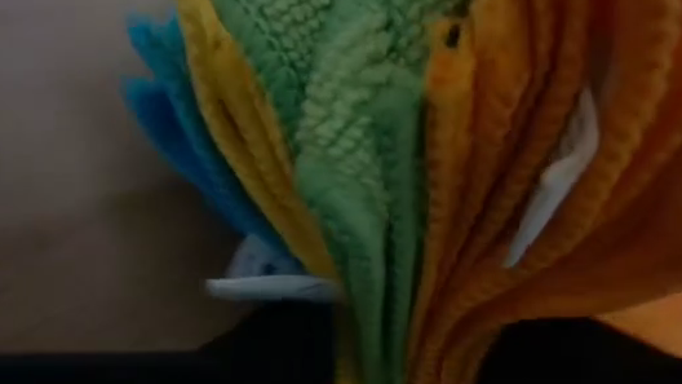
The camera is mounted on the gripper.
Prompt: What is the distance between the camera and the point at 549,138? Round it.
Response: 6 cm

Prompt: In this picture, how far from the camera is the point at 397,3? Round it.
Response: 6 cm

Prompt: How much distance separates the camera from the point at 253,162? Round it.
Response: 7 cm

Prompt: how far between the point at 106,96 and the point at 213,272
Round it.
Response: 3 cm

Prompt: Estimate the distance between the camera and the point at 213,272. Round it.
Response: 8 cm

Prompt: I need to know: is the point at 525,166 over 3.1 cm from the camera? Answer yes or no.
Response: yes

Prompt: Compute the depth of the point at 634,246 in camera coordinates. Round it.
Response: 6 cm

Prompt: Give me the depth of the point at 106,96. Round it.
Response: 7 cm

